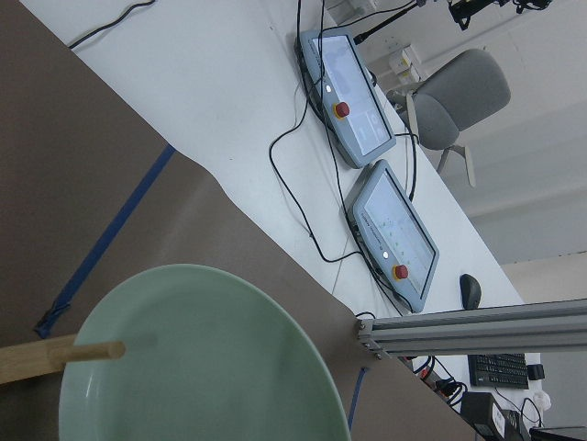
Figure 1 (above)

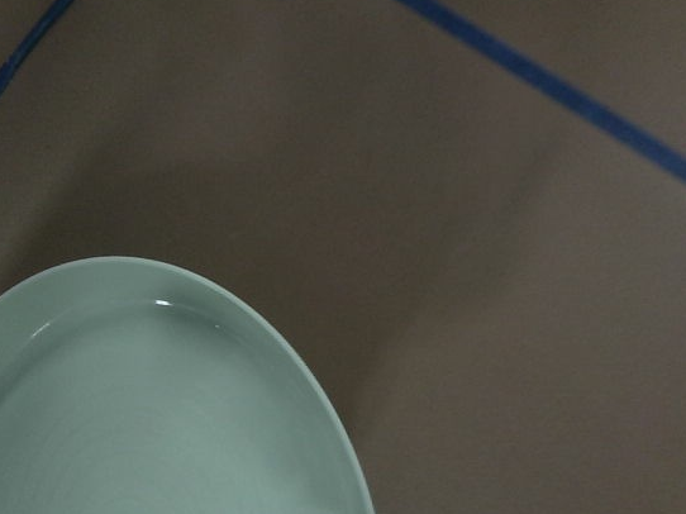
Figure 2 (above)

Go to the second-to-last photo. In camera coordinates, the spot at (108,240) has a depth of 0.38 m.
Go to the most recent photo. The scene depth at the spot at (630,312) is 0.25 m.
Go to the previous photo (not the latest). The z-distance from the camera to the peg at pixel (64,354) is 0.24 m.
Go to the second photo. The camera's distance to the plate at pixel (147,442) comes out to 0.20 m.
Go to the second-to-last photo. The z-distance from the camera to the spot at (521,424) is 1.19 m.
